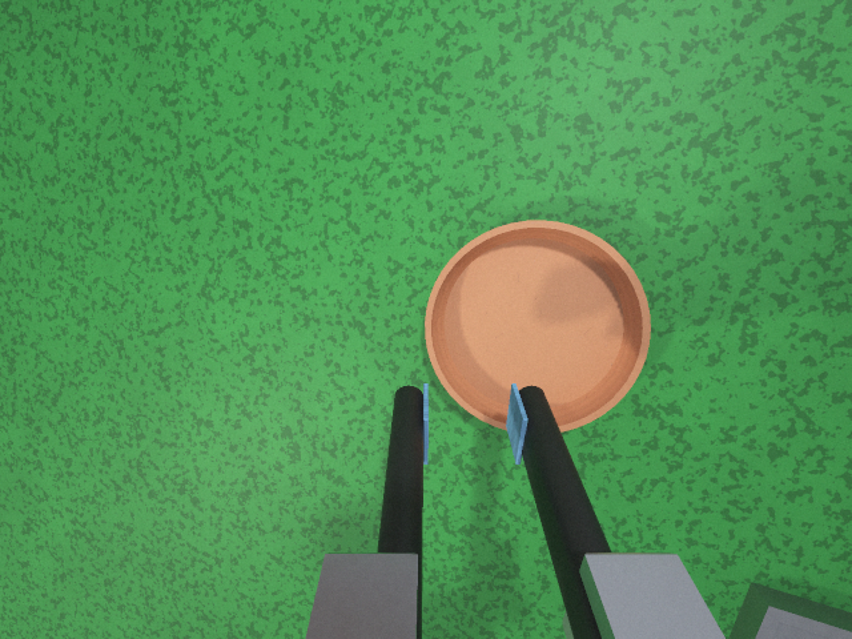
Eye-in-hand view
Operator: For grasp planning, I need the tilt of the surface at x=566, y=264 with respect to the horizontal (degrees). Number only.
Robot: 0
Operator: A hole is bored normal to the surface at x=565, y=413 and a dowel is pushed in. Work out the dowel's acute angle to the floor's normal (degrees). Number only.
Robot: 73
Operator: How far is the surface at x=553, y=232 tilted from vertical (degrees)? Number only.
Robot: 19
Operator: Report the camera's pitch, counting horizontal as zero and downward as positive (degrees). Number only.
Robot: 74
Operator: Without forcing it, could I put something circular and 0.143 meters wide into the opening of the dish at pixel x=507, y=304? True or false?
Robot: False
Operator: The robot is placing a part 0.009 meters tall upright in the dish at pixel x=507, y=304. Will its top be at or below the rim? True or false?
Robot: True
